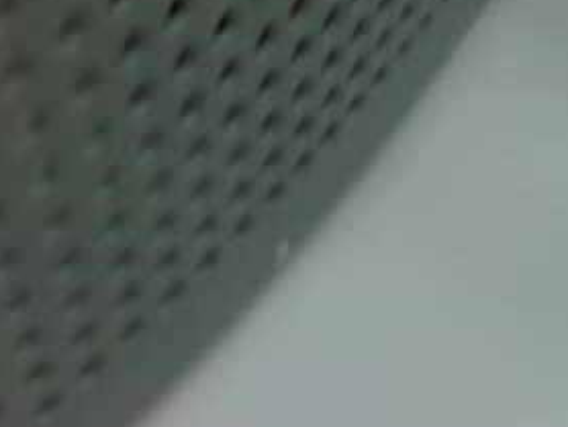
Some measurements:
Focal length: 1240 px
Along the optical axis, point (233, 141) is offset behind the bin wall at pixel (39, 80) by five centimetres.
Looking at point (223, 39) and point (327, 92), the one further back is point (327, 92).
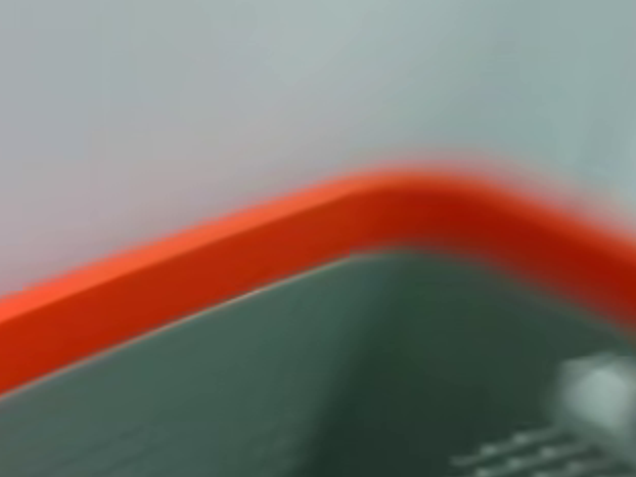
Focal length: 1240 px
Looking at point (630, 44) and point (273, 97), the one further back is point (630, 44).
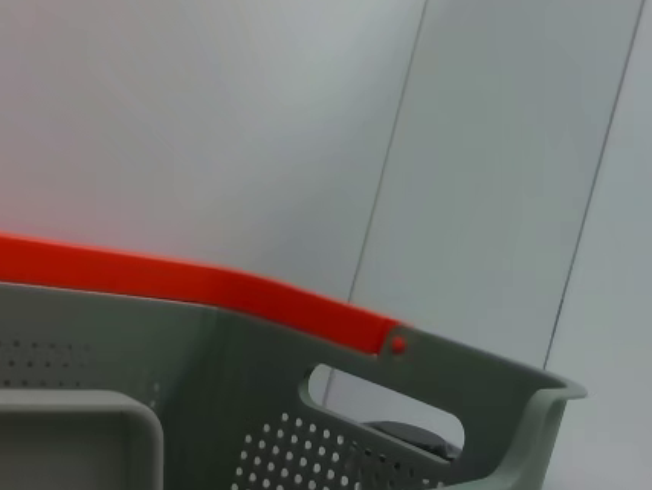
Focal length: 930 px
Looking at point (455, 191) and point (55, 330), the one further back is point (455, 191).
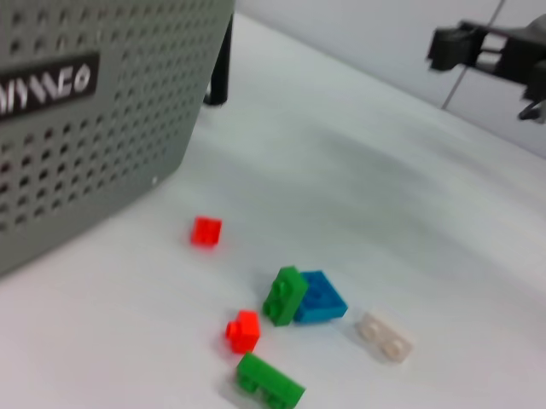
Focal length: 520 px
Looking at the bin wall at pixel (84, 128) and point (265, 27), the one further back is point (265, 27).
